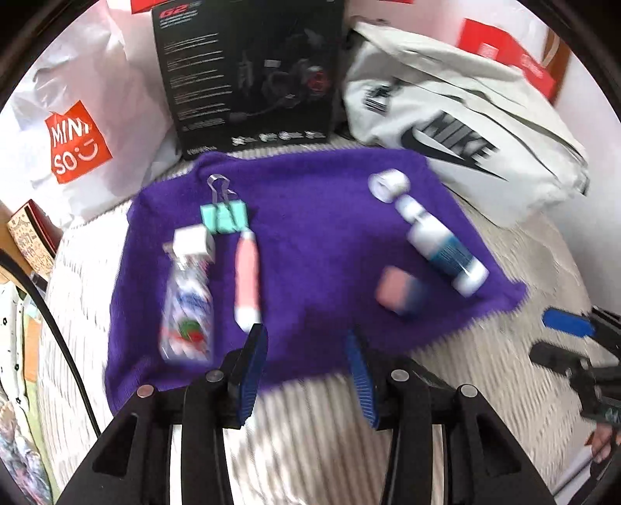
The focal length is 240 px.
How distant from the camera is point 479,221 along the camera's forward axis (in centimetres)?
25.5

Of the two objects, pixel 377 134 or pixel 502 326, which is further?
pixel 377 134

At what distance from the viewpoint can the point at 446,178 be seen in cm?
25.4

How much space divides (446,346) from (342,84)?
336 mm

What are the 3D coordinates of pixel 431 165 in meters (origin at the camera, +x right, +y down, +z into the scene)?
(0.158, -0.132, 0.253)

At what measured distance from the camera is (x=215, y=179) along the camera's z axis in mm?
192

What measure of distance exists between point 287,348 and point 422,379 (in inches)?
4.35

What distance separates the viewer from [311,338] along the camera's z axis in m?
0.173

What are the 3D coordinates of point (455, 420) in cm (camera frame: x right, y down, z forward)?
(4.9, 5.0, 5.6)

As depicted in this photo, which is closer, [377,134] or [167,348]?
[167,348]

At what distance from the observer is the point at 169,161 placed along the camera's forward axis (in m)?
0.262

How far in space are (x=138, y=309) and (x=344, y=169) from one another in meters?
0.249

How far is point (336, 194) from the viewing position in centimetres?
24.8

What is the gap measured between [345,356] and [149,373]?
0.144 meters

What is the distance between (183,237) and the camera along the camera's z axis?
0.596 ft

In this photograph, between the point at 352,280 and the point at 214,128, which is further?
the point at 214,128

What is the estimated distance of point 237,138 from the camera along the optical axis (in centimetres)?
27.2
